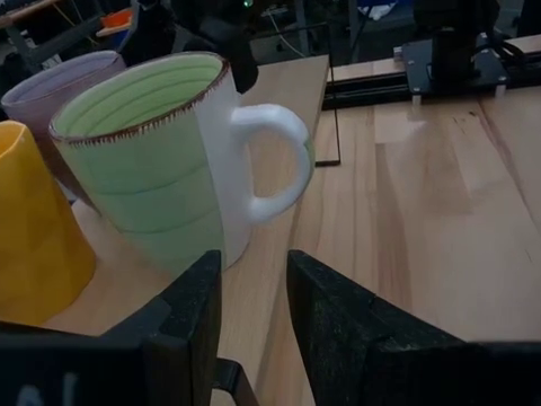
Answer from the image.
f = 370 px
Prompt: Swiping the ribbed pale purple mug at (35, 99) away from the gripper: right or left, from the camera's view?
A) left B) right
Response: A) left

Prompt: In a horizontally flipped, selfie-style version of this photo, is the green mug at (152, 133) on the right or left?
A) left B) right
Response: B) right

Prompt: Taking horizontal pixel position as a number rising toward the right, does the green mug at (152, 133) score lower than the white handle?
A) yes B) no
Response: A) yes

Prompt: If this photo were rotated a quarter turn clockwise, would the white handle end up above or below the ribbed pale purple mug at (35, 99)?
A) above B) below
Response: B) below

